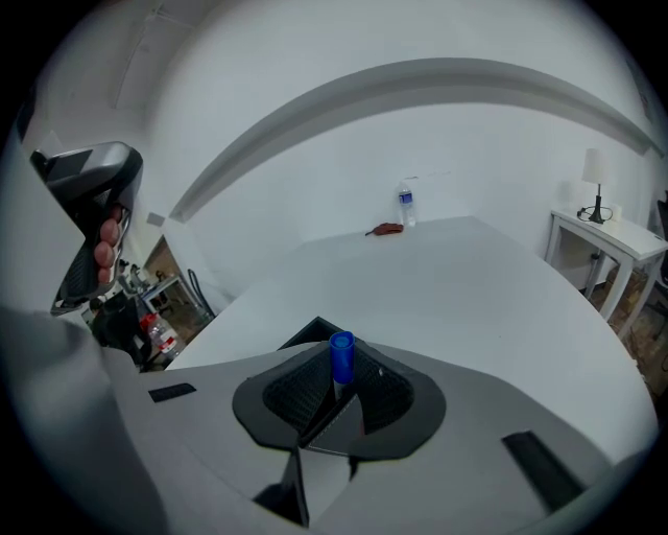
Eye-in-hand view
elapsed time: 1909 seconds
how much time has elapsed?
1909 seconds have elapsed.

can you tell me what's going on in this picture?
a gripper is holding a blue-capped object over a white table, with a water bottle and a crumpled reddish-brown item near the wall and a lamp on a small table to the right.

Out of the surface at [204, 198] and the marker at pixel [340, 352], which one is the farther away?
the surface at [204, 198]

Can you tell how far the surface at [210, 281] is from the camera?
56.7 inches

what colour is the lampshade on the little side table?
the lampshade is white.

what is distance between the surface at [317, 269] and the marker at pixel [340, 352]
17.0 inches

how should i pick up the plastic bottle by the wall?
grip it gently around the middle and keep it upright so you don't crush it or tip it over.

